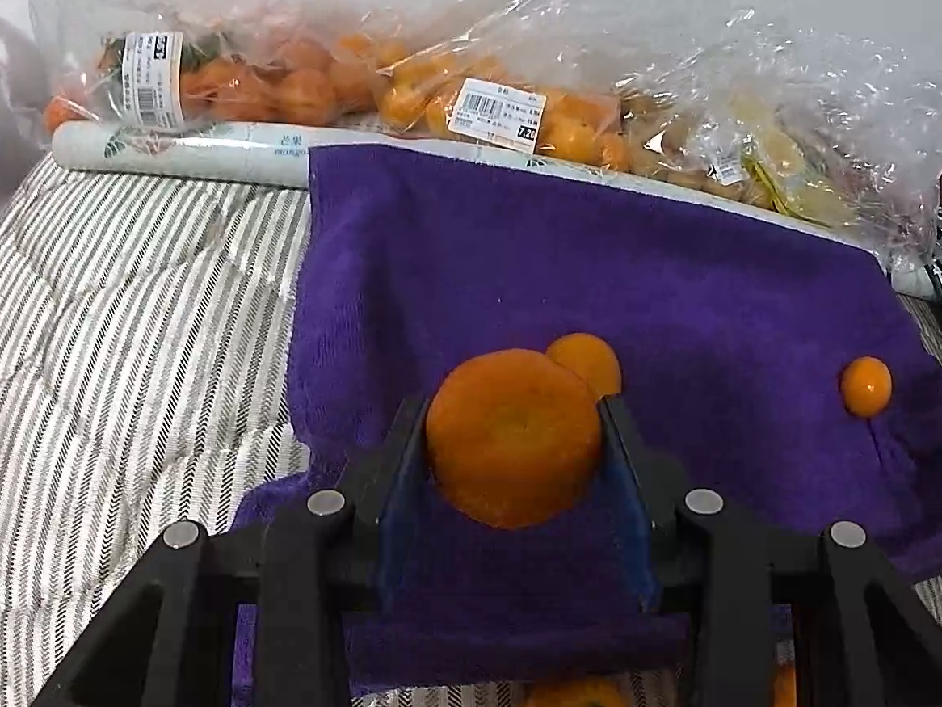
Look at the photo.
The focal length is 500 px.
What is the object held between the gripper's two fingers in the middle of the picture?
It is an orange citrus fruit.
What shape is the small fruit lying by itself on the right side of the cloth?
It is oval.
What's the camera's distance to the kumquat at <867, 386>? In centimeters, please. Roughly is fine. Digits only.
21
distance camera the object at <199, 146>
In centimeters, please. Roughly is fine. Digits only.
22
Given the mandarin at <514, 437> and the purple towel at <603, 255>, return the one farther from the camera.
purple towel
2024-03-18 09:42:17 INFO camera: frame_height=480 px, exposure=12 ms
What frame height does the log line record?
The log line records a frame height of 480 px.
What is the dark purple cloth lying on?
It is lying on a striped, quilted fabric.
